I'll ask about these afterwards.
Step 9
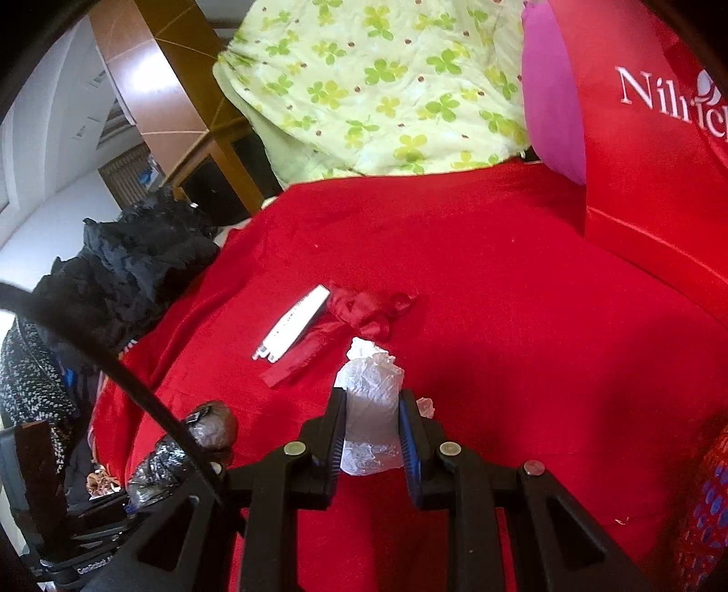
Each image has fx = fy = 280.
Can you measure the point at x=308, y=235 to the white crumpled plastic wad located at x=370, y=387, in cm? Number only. 49.2
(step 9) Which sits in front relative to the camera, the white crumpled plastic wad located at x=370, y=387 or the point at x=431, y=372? white crumpled plastic wad located at x=370, y=387
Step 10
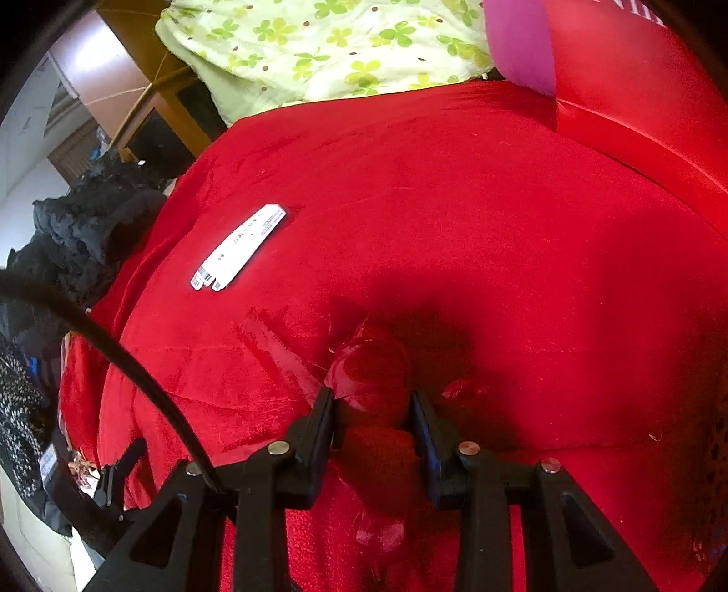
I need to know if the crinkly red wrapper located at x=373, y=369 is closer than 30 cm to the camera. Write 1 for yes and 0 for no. 1
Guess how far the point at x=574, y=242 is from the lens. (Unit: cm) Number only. 13.3
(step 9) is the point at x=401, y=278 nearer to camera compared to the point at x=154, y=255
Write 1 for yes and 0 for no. 1
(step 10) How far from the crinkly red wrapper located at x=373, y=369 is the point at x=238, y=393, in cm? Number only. 12.0
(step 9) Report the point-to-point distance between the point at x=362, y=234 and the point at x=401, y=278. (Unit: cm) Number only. 17.2
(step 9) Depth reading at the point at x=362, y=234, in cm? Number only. 45.9
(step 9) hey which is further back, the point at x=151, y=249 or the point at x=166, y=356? point at x=151, y=249
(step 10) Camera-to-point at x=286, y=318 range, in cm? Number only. 19.1
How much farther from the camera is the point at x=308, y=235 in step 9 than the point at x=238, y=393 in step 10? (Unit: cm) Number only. 36.5
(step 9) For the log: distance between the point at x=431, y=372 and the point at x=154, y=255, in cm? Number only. 72.2
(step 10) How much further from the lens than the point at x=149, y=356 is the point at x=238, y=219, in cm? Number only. 6.7
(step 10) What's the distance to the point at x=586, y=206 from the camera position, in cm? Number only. 14.0
